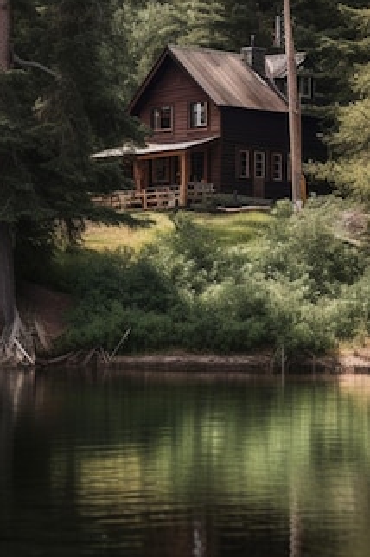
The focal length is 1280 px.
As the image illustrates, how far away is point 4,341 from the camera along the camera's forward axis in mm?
38451

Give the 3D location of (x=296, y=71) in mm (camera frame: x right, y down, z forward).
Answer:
(5573, -10308, 63493)

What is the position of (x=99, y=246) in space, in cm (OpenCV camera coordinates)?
(-338, -126, 5038)

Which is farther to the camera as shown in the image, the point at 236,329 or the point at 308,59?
the point at 308,59

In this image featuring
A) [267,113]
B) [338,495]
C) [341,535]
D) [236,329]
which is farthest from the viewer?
[267,113]

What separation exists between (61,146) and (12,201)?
94.1 inches

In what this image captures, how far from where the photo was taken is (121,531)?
12127mm

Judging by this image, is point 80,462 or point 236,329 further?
point 236,329

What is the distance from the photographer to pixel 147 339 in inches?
1586

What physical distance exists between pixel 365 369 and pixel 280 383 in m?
5.83

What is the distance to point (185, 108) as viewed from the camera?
66296mm

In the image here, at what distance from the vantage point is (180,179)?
214ft

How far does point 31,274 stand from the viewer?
4459cm

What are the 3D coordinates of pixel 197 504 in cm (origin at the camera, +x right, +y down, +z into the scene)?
(14, 243, 1399)

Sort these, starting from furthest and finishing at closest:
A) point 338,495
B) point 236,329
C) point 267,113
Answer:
point 267,113 > point 236,329 > point 338,495

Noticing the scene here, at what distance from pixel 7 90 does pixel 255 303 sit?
10.3m

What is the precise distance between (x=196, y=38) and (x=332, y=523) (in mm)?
64640

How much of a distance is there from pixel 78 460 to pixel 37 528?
16.8 ft

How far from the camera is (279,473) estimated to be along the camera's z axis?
16.7 metres

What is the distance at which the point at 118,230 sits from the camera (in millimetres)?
53513

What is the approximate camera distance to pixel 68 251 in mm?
47139

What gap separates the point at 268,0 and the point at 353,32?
1112 cm

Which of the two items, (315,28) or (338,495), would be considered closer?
(338,495)
